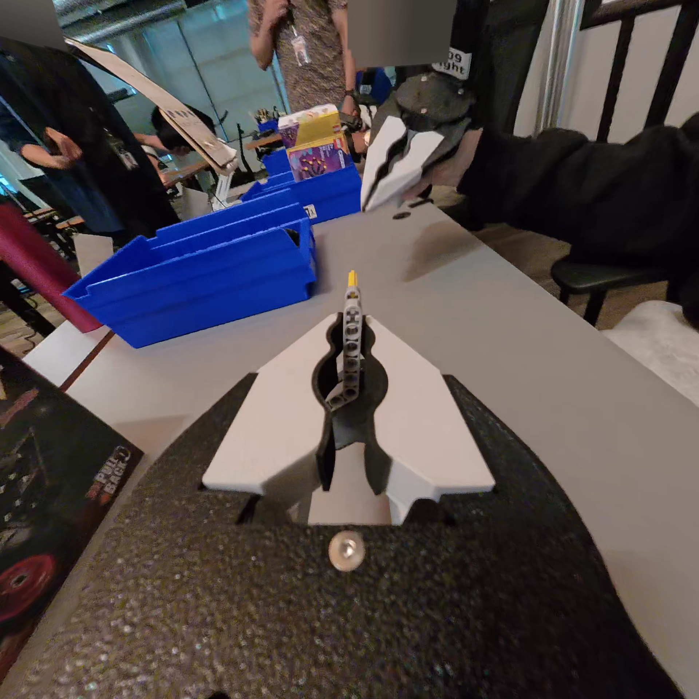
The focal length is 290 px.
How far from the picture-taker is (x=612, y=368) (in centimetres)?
21.2

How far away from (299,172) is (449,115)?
21.17 inches

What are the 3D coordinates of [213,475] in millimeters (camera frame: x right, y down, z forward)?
(-31, 28, 66)

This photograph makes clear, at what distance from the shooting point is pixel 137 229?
4.001 feet

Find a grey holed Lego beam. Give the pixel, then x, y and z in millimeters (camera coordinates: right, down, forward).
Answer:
(351, 342), at (1, -3, 123)

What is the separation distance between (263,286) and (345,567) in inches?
14.32

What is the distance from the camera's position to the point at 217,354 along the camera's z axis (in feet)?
1.175

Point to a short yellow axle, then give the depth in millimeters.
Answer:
(352, 277), 154 millimeters

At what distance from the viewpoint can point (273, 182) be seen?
85.7 cm

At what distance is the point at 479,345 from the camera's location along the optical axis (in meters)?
0.262

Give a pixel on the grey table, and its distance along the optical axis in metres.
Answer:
(491, 340), 0.261 metres

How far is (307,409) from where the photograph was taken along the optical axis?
0.083m

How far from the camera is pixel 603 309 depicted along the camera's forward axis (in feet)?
4.122

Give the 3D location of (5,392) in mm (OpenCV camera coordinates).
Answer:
(-212, 27, 180)

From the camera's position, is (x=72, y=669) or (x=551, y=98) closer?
(x=72, y=669)

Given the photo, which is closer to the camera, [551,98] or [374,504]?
[374,504]

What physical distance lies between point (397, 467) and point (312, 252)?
0.397 metres

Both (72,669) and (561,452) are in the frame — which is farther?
(561,452)

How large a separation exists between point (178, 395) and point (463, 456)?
0.326 meters

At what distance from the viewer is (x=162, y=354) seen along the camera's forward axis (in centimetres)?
39.2
